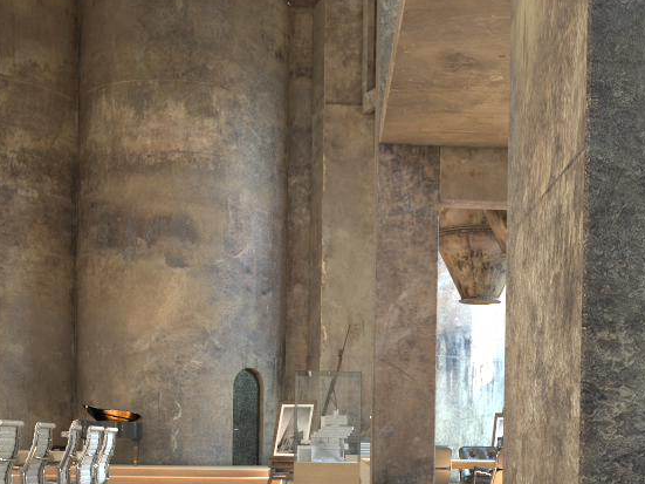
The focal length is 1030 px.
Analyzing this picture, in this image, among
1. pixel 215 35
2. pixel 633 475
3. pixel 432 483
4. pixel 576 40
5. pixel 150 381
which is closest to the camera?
pixel 633 475

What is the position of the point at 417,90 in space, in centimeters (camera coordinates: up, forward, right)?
(123, 902, 80)

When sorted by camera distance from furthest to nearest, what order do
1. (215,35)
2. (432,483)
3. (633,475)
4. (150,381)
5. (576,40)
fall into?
(215,35), (150,381), (432,483), (576,40), (633,475)

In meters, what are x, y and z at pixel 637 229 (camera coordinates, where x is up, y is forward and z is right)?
(0.04, 2.53, 0.77)

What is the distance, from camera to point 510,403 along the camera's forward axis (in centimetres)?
341

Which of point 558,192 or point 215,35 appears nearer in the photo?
point 558,192

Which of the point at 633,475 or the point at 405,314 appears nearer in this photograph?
the point at 633,475

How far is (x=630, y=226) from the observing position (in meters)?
2.54

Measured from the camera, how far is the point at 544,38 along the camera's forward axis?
3167 millimetres

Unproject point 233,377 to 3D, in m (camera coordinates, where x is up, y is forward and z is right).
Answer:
(-3.10, 23.85, -2.07)

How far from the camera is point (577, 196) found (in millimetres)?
2625

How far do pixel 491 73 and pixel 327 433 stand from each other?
19.8 metres

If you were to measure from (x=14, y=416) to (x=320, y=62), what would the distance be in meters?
11.0

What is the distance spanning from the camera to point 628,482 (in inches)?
95.1

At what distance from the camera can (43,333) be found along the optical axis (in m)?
24.6

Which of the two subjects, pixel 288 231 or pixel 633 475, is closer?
pixel 633 475

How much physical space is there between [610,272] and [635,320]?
132mm

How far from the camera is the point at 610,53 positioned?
8.58 ft

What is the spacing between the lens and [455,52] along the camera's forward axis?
8.16 m

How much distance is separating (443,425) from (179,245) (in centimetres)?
722

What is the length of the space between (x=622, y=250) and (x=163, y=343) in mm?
21639

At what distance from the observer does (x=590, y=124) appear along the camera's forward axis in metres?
2.58

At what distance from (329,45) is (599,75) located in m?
15.8
